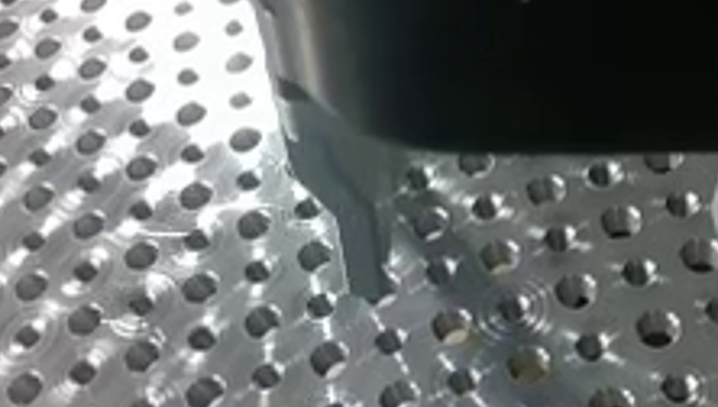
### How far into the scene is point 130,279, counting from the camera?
24.7 centimetres.

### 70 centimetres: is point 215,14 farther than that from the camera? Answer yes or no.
No.

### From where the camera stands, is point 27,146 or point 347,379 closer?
Point 347,379.

